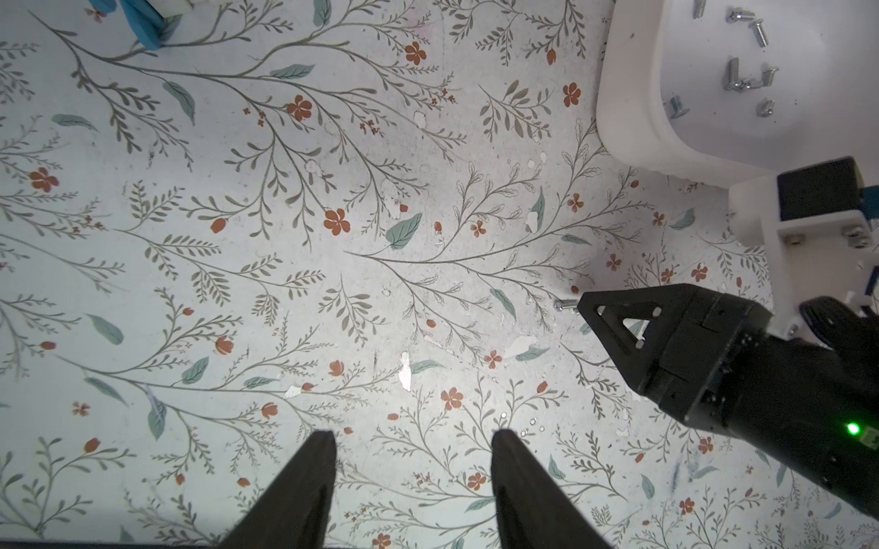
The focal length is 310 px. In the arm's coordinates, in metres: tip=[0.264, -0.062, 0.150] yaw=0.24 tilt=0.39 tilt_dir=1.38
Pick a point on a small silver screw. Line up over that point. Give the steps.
Small silver screw: pixel (740, 16)
Going straight down, the gripper lands at: (387, 320)
Gap right in the image ≈ 0.286 m
Gap up in the image ≈ 0.222 m
Image right, in the arm's axes = (cos(yaw), sin(yaw)) = (cos(0.24), sin(0.24)) = (0.971, 0.238)
Image up, in the arm's axes = (-sin(yaw), cos(yaw)) = (-0.238, 0.971)
Move = gap right * image right + gap up * image up = 0.286 * (0.971, 0.238) + 0.222 * (-0.238, 0.971) = (0.225, 0.284) m
Goal = tip + move = (0.264, -0.062) + (0.225, 0.284) = (0.489, 0.222) m
Length of the move = sqrt(0.225^2 + 0.284^2) = 0.362 m
Lined up already (within 0.02 m)? 0.362 >= 0.02, so no
